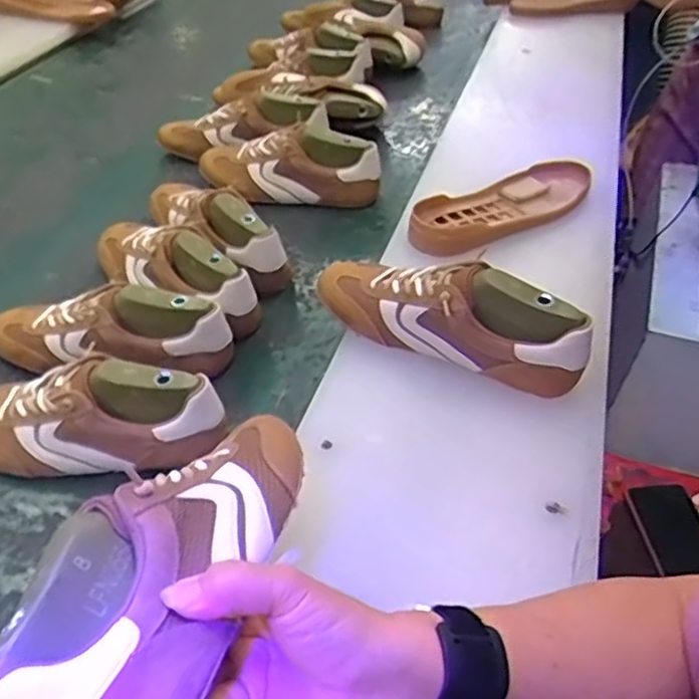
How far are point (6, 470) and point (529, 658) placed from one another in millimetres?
478

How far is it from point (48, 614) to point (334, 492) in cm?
26.1

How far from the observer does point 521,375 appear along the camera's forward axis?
573 mm

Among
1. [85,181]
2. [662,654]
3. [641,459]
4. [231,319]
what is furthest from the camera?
[85,181]

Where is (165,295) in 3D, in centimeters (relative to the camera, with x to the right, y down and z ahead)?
(-18.3, -5.3, 66.0)

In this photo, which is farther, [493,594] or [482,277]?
[482,277]

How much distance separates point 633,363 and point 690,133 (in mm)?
674

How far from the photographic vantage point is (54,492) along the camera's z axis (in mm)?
597

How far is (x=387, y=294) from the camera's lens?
24.11 inches

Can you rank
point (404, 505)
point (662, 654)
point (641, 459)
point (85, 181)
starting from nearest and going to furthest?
point (662, 654)
point (404, 505)
point (641, 459)
point (85, 181)

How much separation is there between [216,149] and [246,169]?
0.095 meters

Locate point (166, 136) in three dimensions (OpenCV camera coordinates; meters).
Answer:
(-0.290, -0.338, 1.053)

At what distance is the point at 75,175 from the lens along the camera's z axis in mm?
1061

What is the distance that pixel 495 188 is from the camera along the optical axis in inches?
32.55

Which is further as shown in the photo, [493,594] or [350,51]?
[350,51]

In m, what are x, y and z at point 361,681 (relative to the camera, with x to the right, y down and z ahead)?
(0.005, 0.156, 0.314)

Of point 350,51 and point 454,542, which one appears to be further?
point 350,51

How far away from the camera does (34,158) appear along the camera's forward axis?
1.055 meters

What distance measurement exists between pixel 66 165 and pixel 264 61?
0.497 meters

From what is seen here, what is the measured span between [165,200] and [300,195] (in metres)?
0.183

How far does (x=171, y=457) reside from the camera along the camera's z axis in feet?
1.925

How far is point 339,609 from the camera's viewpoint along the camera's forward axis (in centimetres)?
32.5

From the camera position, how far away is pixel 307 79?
3.433 feet
